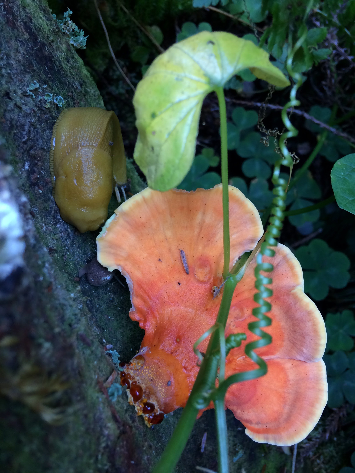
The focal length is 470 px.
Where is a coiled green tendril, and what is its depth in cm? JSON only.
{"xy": [261, 265], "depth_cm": 20.9}
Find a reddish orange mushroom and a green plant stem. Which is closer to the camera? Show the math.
Reddish orange mushroom: at (196, 311), depth ≈ 24.5 cm
Green plant stem: at (224, 183), depth ≈ 22.2 cm
Compare the depths: 22.2 < 24.5
Answer: green plant stem
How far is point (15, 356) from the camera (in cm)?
15.7
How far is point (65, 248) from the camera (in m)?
0.240
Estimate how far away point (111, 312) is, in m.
0.253
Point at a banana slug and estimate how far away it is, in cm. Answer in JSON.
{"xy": [86, 164], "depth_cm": 24.7}
